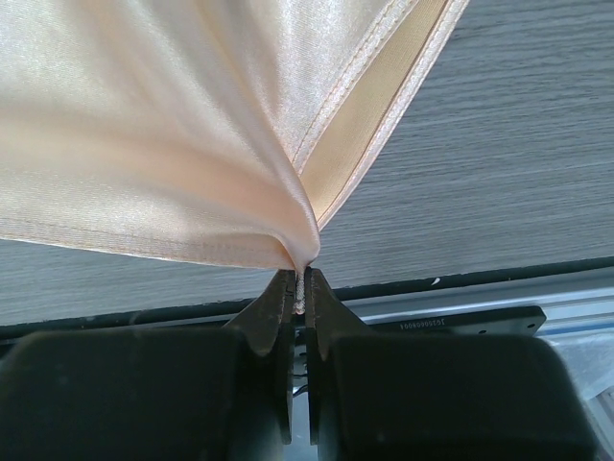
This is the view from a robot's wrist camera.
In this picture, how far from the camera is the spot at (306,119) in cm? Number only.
14.5
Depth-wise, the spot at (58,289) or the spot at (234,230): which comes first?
spot at (234,230)
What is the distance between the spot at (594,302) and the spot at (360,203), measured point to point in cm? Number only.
24.4
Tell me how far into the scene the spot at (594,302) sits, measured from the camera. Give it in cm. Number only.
29.9
